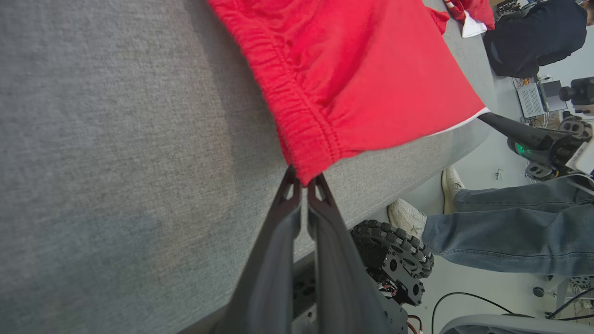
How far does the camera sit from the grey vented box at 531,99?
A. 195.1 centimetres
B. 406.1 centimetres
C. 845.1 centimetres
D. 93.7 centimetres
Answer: A
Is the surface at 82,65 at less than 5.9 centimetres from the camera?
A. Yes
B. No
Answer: B
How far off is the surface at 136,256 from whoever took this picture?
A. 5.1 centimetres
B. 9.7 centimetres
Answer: B
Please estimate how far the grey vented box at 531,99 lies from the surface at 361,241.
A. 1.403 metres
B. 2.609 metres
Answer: B
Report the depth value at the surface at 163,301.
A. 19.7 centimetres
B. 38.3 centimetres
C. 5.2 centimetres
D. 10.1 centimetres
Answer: D
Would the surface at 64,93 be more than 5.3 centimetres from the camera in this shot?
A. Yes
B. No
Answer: A
